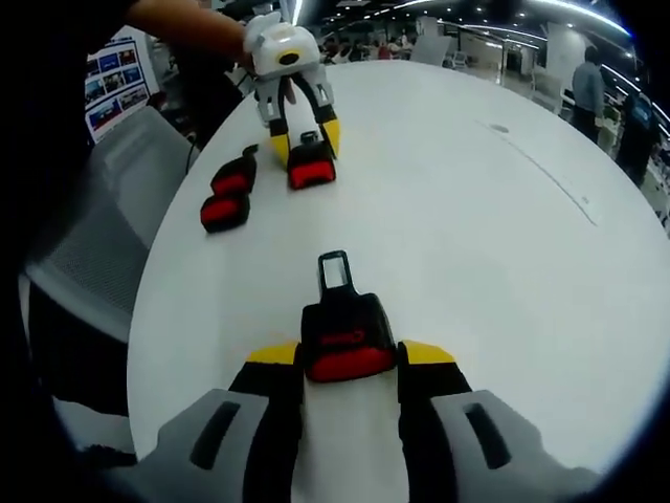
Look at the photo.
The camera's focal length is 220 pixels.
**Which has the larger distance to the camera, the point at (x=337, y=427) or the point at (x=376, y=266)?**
It's the point at (x=376, y=266).

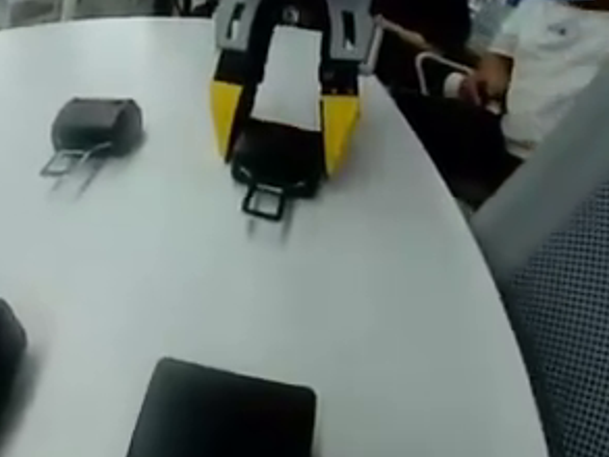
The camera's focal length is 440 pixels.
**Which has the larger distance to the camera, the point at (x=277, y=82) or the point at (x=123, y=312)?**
It's the point at (x=277, y=82).

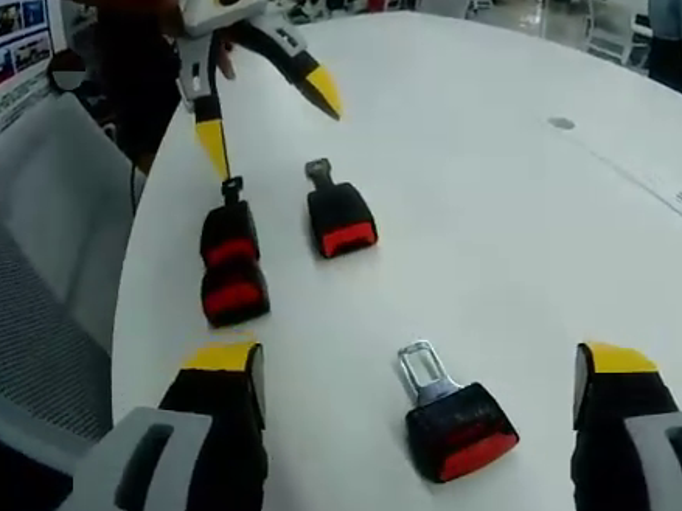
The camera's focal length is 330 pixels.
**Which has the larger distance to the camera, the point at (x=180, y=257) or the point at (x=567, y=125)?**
It's the point at (x=567, y=125).

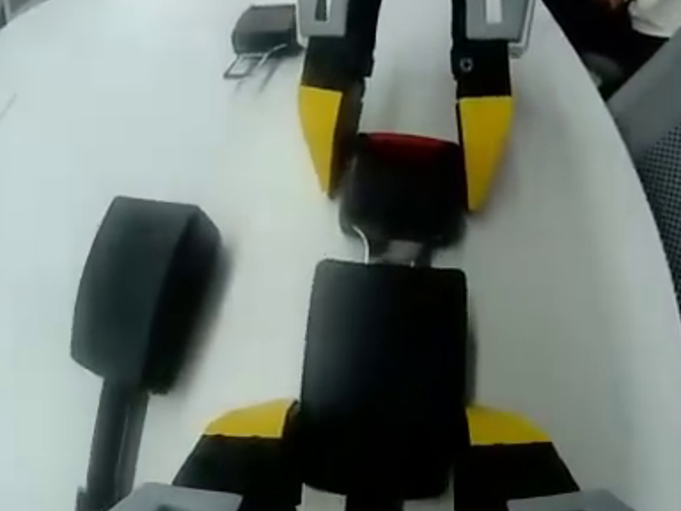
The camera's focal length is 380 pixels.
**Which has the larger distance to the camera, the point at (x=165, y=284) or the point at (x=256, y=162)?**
It's the point at (x=256, y=162).

